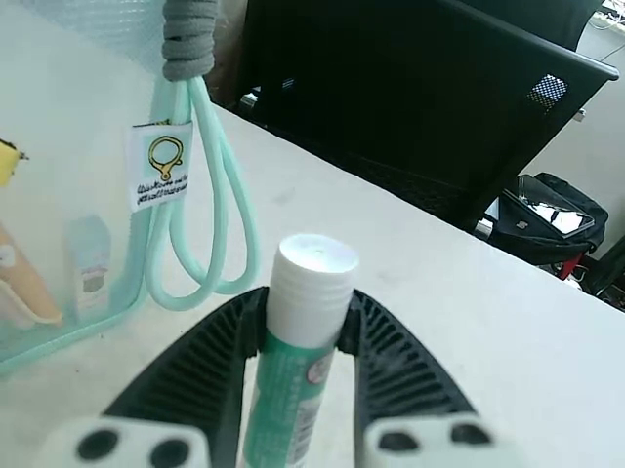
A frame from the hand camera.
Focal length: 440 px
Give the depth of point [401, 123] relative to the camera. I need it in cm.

Roughly 61.9 centimetres.

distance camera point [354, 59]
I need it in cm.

Its depth is about 60.4 centimetres.

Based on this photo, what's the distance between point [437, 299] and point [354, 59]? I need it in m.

Somewhere around 0.377 metres.

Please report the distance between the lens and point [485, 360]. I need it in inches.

Approximately 13.3 inches.

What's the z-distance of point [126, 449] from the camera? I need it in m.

It's 0.072 metres away.

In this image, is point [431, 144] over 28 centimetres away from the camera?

Yes.

